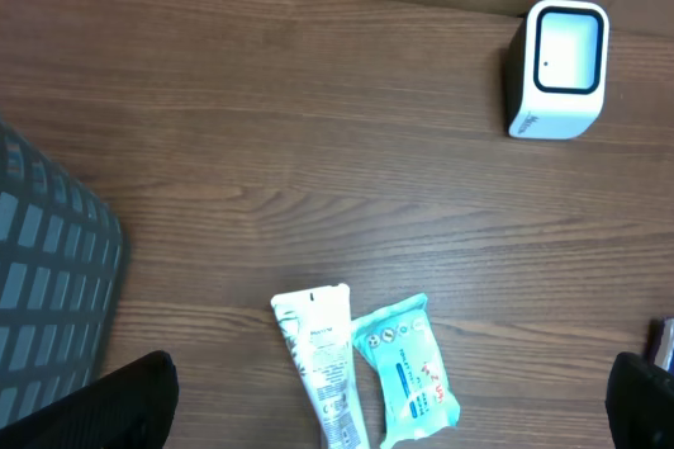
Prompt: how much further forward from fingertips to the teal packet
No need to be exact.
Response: 0.23 m

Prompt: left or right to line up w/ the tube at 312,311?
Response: left

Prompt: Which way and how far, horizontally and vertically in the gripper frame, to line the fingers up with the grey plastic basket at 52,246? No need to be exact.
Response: left 0.22 m, down 0.06 m

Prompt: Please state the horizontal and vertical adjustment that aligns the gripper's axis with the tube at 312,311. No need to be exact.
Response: left 0.07 m, down 0.16 m

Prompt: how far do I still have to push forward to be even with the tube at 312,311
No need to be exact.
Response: 0.24 m

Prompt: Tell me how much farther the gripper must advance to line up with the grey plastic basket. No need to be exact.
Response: 0.16 m

